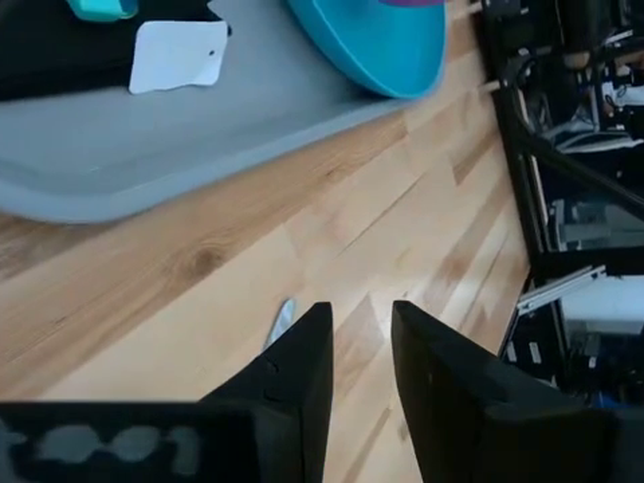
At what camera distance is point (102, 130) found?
0.185 m

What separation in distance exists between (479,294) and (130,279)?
1.455ft

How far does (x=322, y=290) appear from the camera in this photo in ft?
0.974

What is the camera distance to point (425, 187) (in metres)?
0.438

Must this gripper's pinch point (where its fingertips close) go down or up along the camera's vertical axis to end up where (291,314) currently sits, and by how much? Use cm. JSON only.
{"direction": "down", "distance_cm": 2.5}

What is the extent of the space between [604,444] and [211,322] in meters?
0.206

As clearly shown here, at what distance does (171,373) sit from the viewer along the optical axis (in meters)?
0.205

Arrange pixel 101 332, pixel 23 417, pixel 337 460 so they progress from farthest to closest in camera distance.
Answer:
pixel 337 460
pixel 101 332
pixel 23 417

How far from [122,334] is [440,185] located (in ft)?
1.203

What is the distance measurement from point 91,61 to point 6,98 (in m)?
0.034

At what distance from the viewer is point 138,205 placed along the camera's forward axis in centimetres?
17.6

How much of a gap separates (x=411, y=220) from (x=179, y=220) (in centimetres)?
24.7

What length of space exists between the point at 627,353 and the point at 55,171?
894 millimetres

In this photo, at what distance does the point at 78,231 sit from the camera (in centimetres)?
17.8

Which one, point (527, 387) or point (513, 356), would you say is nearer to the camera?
point (527, 387)

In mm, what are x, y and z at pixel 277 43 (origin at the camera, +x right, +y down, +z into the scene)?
(-28, -126, 277)

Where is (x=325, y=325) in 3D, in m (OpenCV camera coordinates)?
(0.001, 0.017, 0.090)

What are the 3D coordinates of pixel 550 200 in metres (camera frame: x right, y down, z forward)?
(0.402, -0.072, 0.754)

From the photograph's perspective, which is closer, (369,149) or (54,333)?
(54,333)

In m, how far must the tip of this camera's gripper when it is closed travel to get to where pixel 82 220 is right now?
0.114

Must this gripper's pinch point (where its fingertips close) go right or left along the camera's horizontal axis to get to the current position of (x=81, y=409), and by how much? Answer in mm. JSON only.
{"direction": "left", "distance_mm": 32}

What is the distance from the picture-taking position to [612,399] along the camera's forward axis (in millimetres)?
743

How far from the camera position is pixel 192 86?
0.223 m

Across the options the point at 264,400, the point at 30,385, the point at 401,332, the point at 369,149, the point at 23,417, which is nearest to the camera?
the point at 23,417

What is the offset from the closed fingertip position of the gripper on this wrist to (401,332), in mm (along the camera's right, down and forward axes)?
(5, -1, -17)

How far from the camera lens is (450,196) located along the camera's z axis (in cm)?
48.6

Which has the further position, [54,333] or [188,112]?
[188,112]
